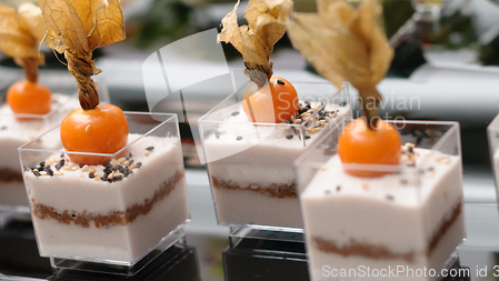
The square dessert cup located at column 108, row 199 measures 0.053 meters across.
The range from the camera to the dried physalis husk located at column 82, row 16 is 0.317 meters.
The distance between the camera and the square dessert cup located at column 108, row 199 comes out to 0.313 meters.
